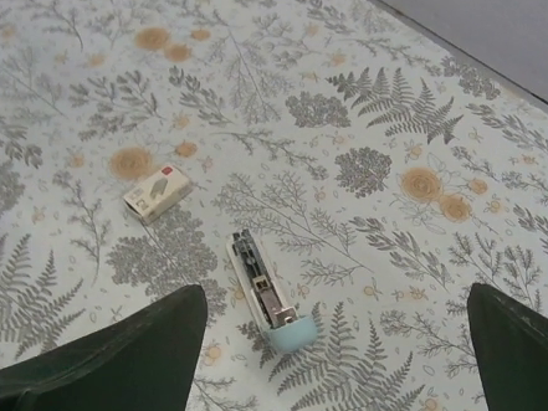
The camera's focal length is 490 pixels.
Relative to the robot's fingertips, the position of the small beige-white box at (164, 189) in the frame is higher.
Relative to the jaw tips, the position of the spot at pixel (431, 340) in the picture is lower.
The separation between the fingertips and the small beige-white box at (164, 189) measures 0.341 m.
